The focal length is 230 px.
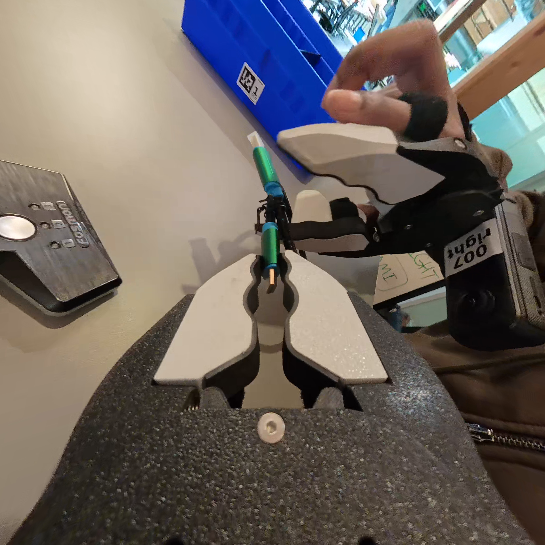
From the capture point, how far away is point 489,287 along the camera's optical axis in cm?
13.5

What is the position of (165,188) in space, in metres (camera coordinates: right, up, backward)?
(-0.101, 0.079, -0.215)

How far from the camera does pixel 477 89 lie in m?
1.155

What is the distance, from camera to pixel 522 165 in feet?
9.387

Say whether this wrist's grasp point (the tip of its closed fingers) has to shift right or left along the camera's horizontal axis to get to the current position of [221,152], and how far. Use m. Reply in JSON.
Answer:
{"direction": "left", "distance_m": 0.062}

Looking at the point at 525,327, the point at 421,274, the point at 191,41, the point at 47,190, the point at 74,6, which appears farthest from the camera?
the point at 421,274

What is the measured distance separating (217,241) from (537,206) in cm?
34.2

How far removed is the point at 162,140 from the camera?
235 mm

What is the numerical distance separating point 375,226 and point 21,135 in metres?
0.270

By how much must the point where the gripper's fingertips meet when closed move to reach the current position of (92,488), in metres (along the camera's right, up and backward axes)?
(-0.032, -0.049, 0.103)

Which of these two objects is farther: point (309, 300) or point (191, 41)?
point (191, 41)

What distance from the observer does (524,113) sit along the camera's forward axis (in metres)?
3.349

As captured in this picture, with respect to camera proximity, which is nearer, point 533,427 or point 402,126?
point 402,126

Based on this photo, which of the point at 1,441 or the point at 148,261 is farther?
the point at 148,261

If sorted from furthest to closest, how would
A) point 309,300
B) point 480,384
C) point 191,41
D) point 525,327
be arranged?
point 191,41 > point 480,384 > point 525,327 > point 309,300

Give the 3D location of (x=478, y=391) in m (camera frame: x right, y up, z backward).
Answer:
(0.170, -0.099, -0.189)

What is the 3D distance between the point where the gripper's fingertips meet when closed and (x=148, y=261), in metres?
0.104

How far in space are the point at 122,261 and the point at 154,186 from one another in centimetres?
8.2

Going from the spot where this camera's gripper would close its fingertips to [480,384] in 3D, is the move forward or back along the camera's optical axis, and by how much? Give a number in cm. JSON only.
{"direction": "forward", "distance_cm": 4.7}

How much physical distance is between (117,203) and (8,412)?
5.65 inches

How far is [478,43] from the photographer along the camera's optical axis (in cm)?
404.3

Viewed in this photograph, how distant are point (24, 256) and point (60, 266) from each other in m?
0.015

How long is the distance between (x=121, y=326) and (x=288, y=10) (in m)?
0.581

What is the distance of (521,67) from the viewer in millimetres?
1060

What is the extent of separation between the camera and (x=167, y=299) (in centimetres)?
17.8

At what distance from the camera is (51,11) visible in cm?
21.7

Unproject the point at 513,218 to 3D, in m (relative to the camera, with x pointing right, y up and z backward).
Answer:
(0.159, 0.036, -0.151)
